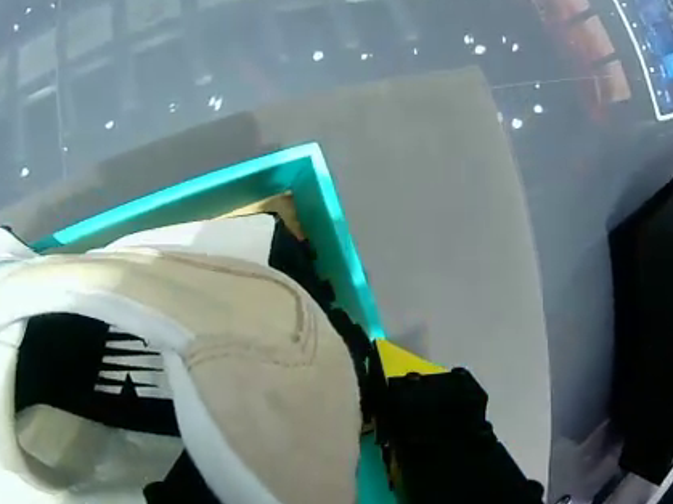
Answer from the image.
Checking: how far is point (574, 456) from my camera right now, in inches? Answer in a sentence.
It's about 56.2 inches away.
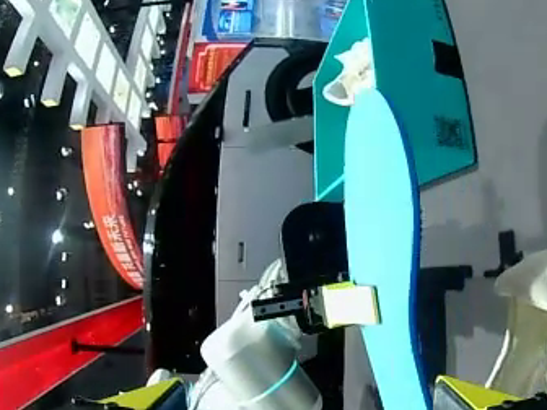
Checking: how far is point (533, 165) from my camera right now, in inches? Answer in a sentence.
It's about 11.4 inches away.
